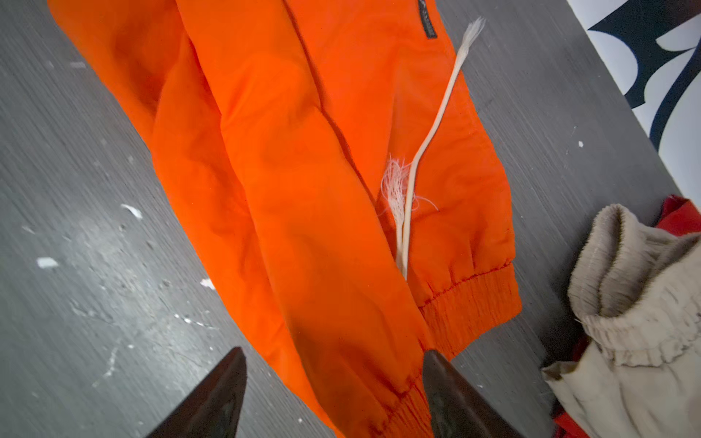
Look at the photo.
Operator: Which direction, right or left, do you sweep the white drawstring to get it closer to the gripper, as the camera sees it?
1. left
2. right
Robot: 1
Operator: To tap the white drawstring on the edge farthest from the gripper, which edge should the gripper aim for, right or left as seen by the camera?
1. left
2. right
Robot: 2
